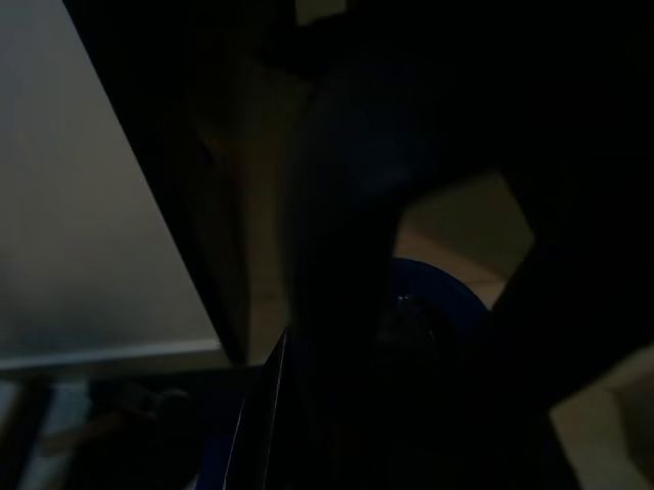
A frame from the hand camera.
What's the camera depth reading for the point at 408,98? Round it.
0.08 m
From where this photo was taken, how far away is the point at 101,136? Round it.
0.39 m
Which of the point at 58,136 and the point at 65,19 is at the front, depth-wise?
the point at 65,19
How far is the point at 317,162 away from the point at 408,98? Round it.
0.03 m
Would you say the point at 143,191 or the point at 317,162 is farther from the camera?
the point at 143,191
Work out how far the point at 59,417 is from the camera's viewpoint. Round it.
0.64 m
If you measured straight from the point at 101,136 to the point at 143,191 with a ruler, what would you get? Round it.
0.07 m
